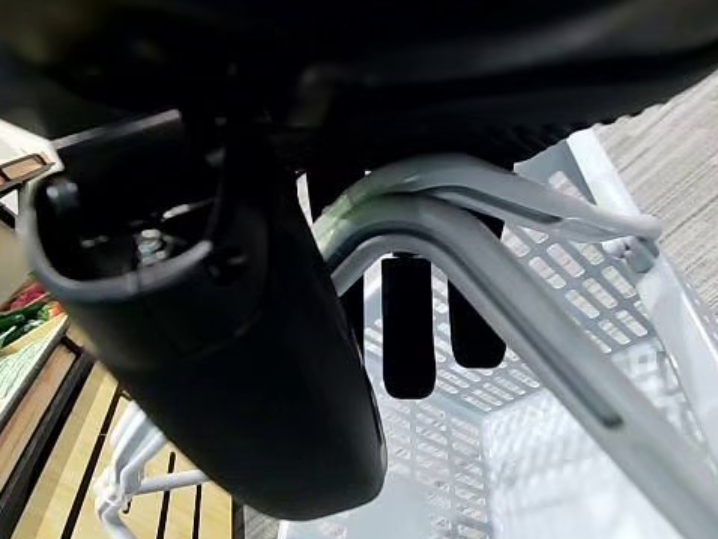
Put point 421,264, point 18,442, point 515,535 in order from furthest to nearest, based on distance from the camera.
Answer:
point 18,442, point 515,535, point 421,264

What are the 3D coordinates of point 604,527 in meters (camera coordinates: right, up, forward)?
(0.157, -0.165, 0.273)

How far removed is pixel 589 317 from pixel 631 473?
0.992ft

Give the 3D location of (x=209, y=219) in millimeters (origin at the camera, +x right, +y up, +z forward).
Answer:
(-18, 6, 54)

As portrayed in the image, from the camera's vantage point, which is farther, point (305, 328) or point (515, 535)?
point (515, 535)

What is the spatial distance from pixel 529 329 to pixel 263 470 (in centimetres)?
4.9

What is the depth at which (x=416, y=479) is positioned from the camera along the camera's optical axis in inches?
12.80

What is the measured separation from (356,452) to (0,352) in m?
1.26

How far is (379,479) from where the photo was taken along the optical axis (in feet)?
0.29

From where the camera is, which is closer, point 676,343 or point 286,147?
point 286,147

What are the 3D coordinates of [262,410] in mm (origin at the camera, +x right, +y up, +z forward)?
(-14, -20, 64)

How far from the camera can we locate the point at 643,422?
7.0cm

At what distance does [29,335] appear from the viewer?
1.04 m

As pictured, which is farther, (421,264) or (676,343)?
(676,343)

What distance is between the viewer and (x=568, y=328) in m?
0.07

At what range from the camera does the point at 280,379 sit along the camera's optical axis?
62mm

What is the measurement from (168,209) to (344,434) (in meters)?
0.04

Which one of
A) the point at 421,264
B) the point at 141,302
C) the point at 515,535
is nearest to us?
the point at 141,302

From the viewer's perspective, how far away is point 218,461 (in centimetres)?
6.9

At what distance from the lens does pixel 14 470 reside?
718 millimetres

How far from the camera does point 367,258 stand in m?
0.08

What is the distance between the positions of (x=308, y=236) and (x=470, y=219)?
27 millimetres

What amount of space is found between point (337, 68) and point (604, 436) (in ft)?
0.22
